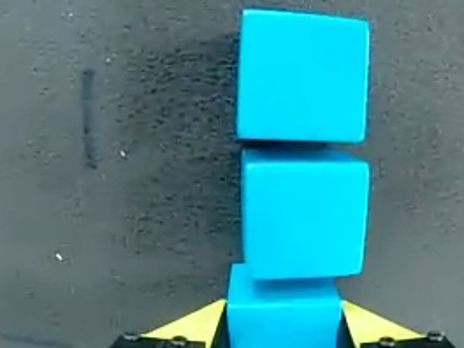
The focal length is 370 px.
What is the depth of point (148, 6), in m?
0.101
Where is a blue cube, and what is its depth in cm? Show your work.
Position in the image: (303, 62)
Endpoints: (240, 74), (366, 80)
Apparent span = sqrt((366 - 240)^2 + (80 - 74)^2) = 126 px
True span: about 2.9 cm
Depth = focal length * true span / apparent span = 370 * 2.9 / 126 = 8.5 cm
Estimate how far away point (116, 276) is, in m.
0.114
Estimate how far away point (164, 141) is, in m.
0.109
